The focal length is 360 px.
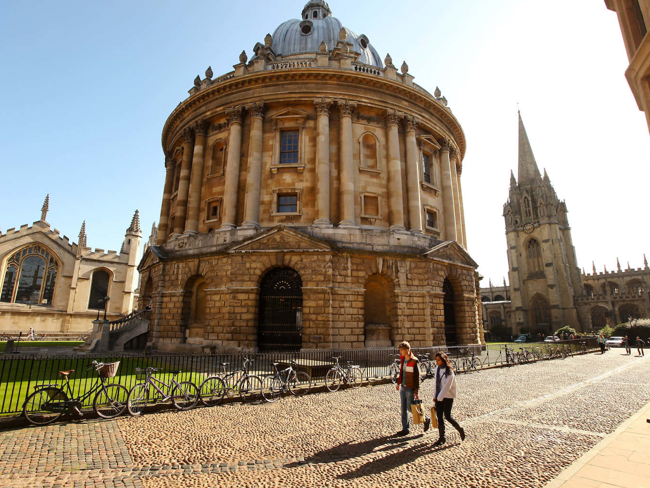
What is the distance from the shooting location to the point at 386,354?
18060 millimetres

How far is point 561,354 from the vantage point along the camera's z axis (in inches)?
1037

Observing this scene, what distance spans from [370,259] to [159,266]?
13.5 metres

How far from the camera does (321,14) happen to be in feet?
119

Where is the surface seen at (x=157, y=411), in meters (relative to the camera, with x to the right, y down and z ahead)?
(-4.20, 4.19, 9.10)

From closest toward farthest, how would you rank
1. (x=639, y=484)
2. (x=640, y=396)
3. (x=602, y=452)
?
(x=639, y=484), (x=602, y=452), (x=640, y=396)

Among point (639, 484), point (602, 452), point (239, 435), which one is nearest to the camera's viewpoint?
point (639, 484)

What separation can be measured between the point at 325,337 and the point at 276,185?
9753 mm

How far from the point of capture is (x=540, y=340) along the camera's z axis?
59084 mm

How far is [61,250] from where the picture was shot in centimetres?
4469

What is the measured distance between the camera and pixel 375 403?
392 inches

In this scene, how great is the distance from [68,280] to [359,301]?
4143 centimetres

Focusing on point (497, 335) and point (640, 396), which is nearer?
point (640, 396)

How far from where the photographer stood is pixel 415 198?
23.2 m

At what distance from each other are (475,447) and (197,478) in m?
4.71

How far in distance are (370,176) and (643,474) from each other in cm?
1950

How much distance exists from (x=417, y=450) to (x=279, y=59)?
31.0 metres

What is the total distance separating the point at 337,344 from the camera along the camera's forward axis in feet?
60.5

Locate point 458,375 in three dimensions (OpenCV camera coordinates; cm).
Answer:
(582, 572, 1599)

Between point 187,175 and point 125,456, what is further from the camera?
point 187,175

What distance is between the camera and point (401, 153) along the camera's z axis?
24.4m

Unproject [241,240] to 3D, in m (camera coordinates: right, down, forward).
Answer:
(-4.62, -0.18, 20.20)

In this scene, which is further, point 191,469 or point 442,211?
point 442,211
